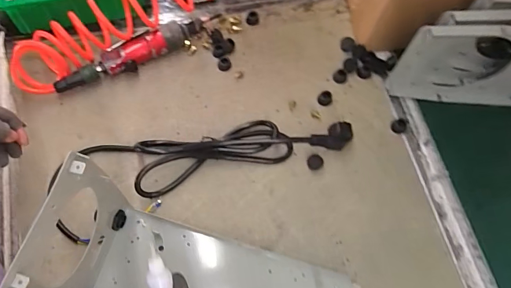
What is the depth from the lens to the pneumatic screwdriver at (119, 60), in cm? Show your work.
Opposite edges: (55, 92), (201, 20)
Physical size parallel to the image plane ≈ 27.3 cm
Size in pixels = sqrt((201 - 55)^2 + (92 - 20)^2) = 163 px
Focal length ≈ 380 px
Depth = focal length * physical size / size in pixels = 380 * 27.3 / 163 = 63.6 cm
